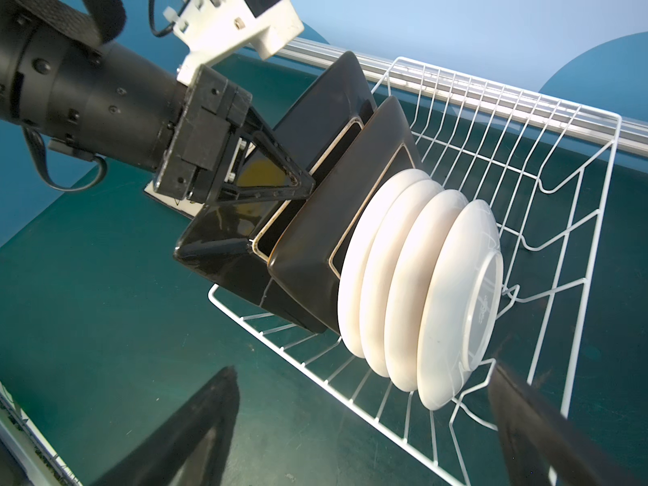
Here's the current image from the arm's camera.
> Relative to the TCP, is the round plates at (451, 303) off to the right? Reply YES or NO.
YES
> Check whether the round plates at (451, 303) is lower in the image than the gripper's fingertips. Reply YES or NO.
NO.
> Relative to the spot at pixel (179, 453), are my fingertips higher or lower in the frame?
The fingertips are higher in the frame.
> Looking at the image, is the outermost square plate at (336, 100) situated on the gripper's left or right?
Confirmed: left.
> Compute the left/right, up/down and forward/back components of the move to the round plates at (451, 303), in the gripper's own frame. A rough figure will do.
Go 8 centimeters to the right, 6 centimeters down and 10 centimeters forward.
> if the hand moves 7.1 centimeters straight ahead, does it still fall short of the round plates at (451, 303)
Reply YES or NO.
YES
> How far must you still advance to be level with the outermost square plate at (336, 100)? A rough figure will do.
20 centimeters from the fingertips.
